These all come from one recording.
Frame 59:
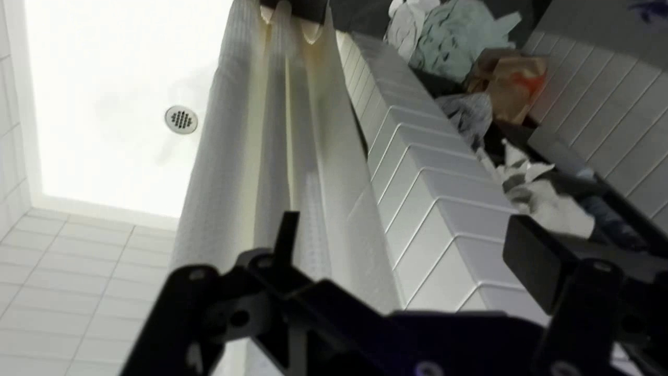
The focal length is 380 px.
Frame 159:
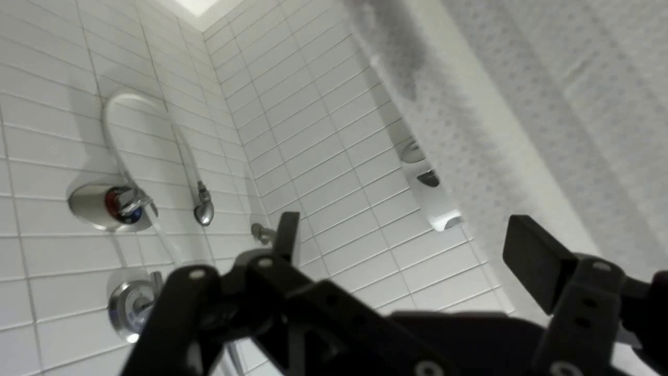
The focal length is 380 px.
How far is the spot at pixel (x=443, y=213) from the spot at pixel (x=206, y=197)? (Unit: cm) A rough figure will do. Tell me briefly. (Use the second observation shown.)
68 centimeters or so.

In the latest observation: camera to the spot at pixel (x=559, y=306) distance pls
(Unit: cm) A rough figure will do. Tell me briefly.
It's 9 centimeters away.

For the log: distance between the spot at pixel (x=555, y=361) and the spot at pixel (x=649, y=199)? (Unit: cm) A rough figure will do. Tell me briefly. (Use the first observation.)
Close to 125 centimeters.

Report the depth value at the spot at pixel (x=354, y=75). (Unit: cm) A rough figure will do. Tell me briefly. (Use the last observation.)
That's 133 centimeters.

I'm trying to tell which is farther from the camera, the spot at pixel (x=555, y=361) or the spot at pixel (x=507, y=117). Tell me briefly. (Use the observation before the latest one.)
The spot at pixel (x=507, y=117) is the more distant one.

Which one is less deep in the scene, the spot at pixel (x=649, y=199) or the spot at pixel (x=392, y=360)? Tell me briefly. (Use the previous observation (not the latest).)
The spot at pixel (x=392, y=360) is closer to the camera.

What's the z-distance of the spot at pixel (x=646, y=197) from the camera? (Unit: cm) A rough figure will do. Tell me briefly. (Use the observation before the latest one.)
Somewhere near 104 centimeters.

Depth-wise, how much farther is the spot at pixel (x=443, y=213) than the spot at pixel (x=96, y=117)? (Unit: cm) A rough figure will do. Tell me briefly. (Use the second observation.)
23 centimeters farther.

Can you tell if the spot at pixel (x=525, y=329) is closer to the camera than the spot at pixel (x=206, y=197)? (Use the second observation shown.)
Yep.

